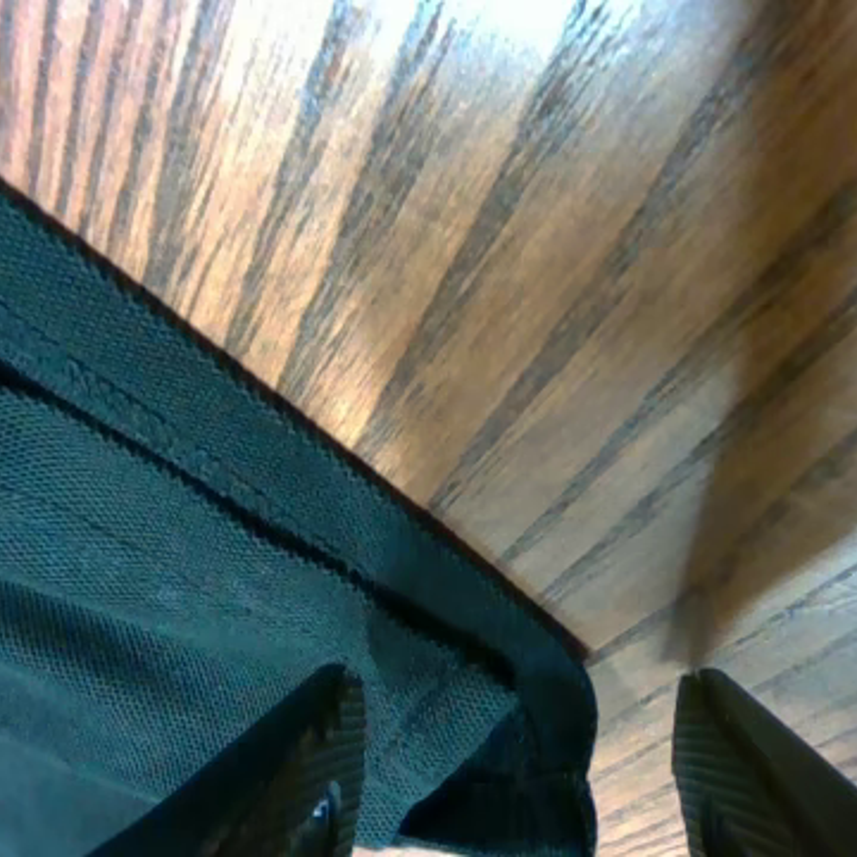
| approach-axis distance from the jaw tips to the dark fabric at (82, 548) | 1.5 cm |
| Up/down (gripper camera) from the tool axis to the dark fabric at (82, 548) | up |
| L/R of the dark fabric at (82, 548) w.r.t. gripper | left |
